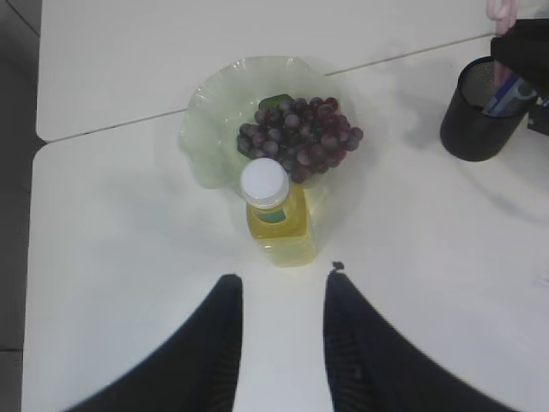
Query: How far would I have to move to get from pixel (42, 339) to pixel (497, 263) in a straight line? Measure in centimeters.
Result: Around 56.7 centimeters.
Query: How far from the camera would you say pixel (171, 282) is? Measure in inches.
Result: Pixel (171, 282) sits about 21.5 inches away.
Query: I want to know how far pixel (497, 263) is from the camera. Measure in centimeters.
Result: Roughly 48.9 centimeters.
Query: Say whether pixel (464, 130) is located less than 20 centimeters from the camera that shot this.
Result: No.
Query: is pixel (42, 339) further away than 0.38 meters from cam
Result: Yes.
